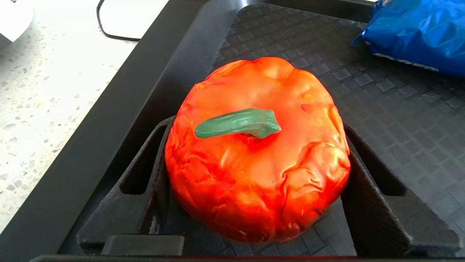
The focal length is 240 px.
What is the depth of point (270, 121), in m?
0.080
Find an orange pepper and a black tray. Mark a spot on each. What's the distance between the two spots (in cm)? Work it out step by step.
Orange pepper: at (257, 148), depth ≈ 8.1 cm
Black tray: at (399, 102), depth ≈ 16.3 cm
Difference across the image ≈ 11.2 cm
Depth difference = 16.3 - 8.1 = 8.2 cm
Straight-line distance = √(difference across the image² + depth difference²) = √(11.2² + 8.2²) = 13.9 cm
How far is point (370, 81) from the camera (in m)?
0.173
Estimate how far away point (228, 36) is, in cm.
19.9
